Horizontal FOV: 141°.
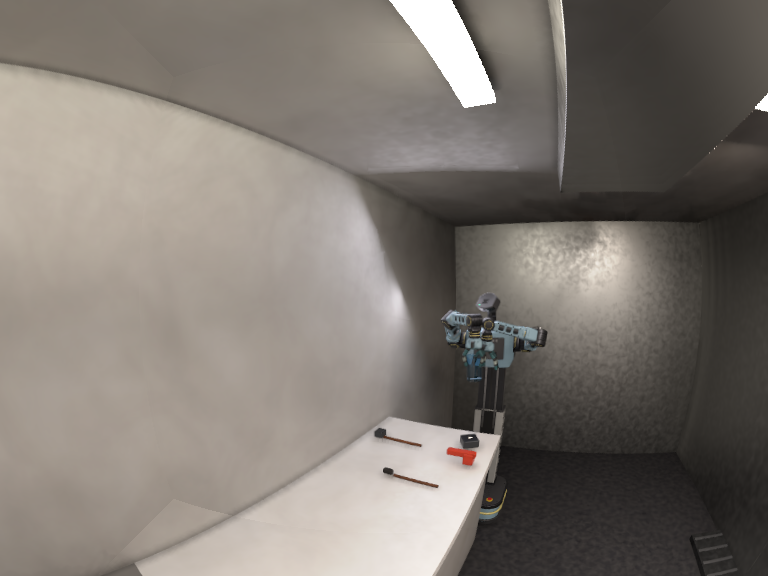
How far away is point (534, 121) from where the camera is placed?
3.068 feet

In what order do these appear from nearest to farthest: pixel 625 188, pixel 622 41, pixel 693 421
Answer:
pixel 622 41 → pixel 625 188 → pixel 693 421

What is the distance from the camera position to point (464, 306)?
3.21 m

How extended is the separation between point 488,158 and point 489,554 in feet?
7.90

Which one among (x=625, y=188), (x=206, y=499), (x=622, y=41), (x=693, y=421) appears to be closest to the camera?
(x=622, y=41)

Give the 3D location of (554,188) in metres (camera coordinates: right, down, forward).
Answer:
(1.073, -0.626, 1.694)

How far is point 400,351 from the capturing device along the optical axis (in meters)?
2.12

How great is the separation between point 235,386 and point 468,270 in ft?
8.73

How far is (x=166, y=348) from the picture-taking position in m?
0.77

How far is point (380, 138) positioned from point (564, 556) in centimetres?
268.2

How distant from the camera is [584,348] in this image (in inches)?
101.60

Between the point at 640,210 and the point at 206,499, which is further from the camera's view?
the point at 640,210

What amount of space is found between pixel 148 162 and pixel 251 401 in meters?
0.90

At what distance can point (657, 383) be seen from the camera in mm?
2156

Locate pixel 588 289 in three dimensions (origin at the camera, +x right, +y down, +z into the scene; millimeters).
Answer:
(1971, 14, 2563)

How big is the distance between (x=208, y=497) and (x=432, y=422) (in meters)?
2.25

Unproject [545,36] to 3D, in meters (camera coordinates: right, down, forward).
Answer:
(0.384, -0.598, 0.500)

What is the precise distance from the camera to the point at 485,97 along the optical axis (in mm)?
756

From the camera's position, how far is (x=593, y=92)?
52.6 centimetres

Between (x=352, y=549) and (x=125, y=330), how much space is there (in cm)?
99.5

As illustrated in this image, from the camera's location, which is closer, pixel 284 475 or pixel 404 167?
pixel 284 475

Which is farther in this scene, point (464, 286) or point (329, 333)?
point (464, 286)

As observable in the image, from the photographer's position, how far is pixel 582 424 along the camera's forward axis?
2.55 m
